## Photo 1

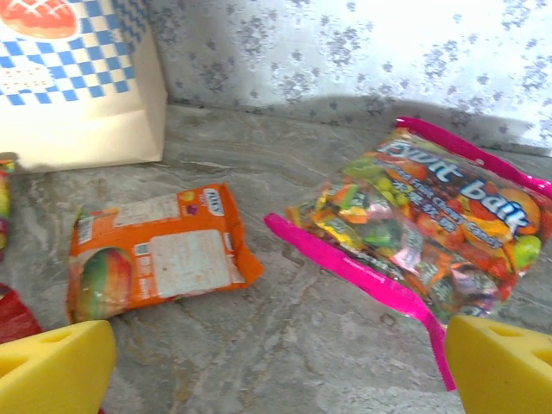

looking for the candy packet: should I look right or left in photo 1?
Left
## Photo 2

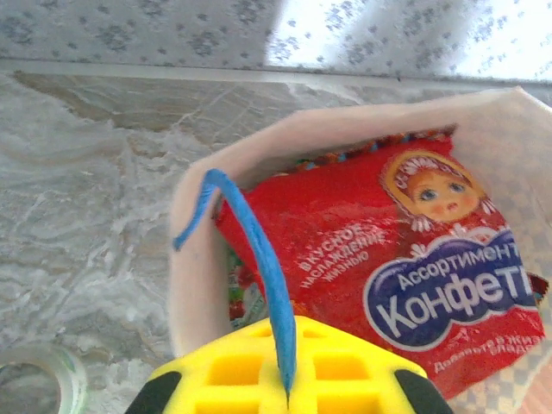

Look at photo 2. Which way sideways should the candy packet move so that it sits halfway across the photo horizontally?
Left
